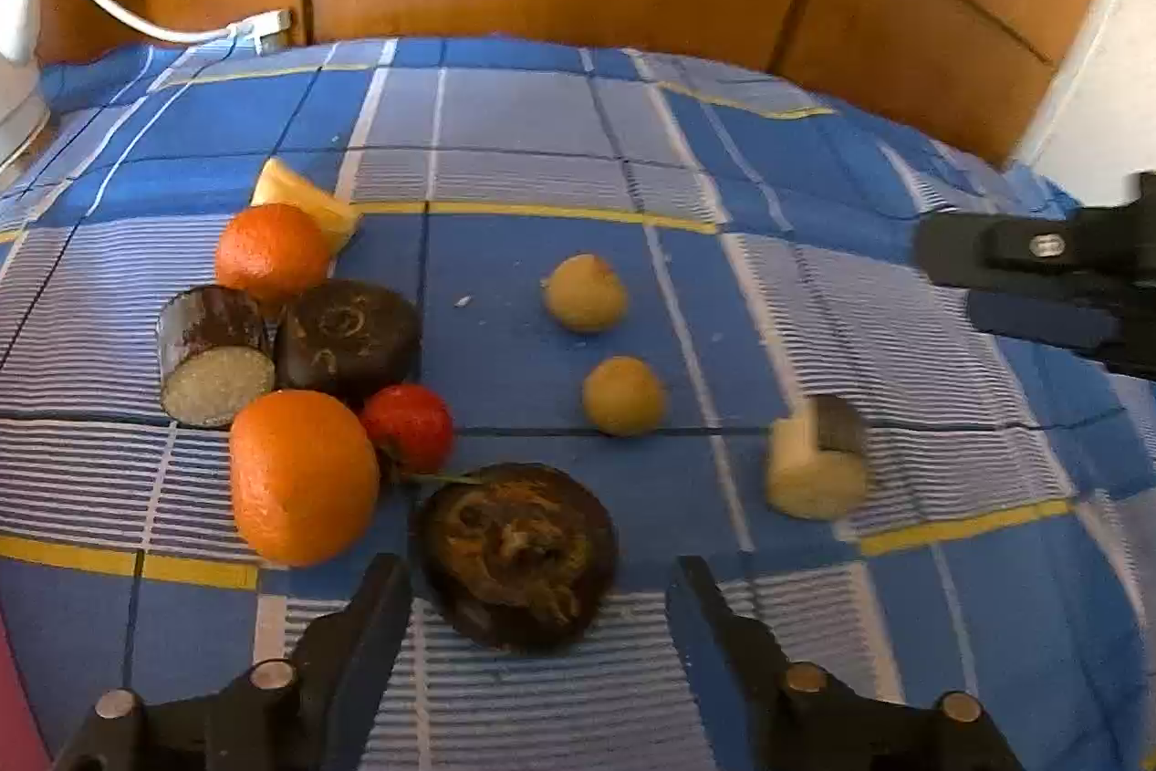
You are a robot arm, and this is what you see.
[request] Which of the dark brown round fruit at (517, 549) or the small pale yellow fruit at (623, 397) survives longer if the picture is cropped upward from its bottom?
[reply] The small pale yellow fruit
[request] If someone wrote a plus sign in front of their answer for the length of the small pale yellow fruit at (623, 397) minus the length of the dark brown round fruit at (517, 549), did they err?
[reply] Yes
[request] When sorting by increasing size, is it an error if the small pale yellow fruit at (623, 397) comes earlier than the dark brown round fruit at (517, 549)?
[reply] No
